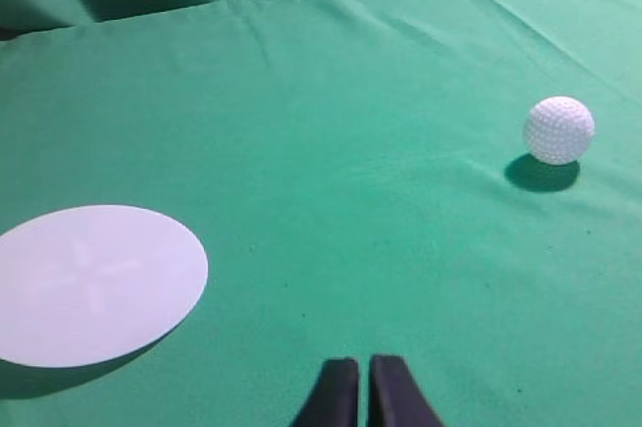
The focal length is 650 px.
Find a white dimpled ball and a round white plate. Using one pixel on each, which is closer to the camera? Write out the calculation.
White dimpled ball: pixel (559, 124), depth: about 36.9 cm
Round white plate: pixel (82, 284), depth: about 33.1 cm
Comparison: 33.1 < 36.9
Closer: round white plate
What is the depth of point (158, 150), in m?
0.444
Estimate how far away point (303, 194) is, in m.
0.391
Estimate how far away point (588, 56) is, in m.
0.509
